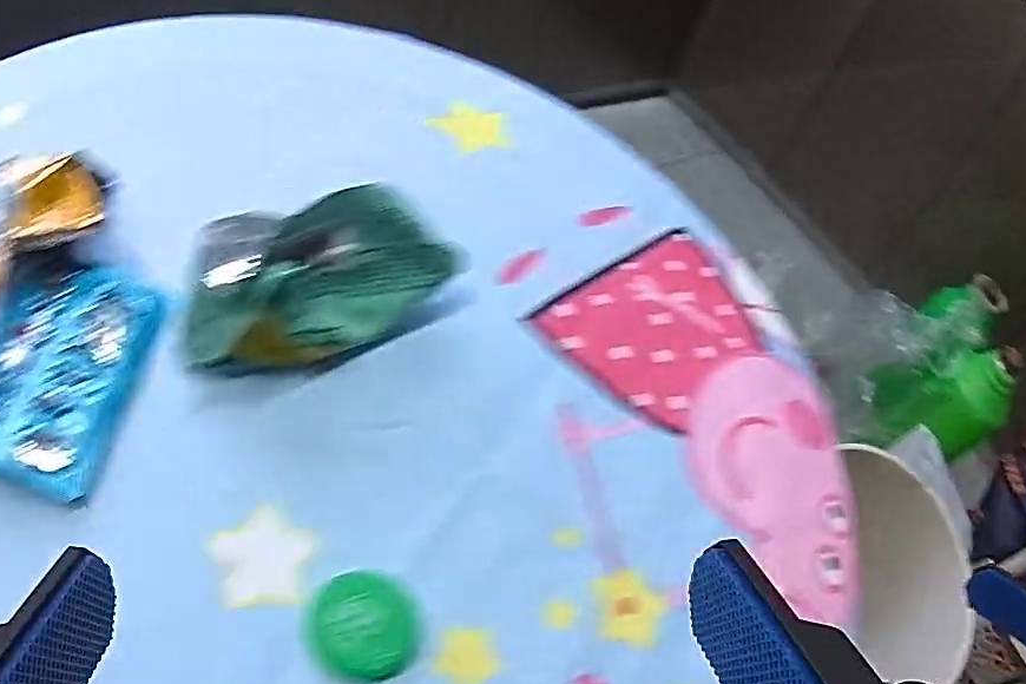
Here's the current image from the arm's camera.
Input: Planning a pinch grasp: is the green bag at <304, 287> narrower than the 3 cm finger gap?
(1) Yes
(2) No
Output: (2) No
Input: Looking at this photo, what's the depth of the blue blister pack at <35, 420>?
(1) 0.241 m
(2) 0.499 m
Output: (1) 0.241 m
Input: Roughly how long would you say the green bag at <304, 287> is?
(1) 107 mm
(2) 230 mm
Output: (1) 107 mm
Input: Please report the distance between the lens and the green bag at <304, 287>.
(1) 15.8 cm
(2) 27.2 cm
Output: (2) 27.2 cm
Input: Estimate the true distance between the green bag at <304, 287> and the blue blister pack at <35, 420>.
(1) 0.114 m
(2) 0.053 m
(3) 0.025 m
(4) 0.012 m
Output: (1) 0.114 m
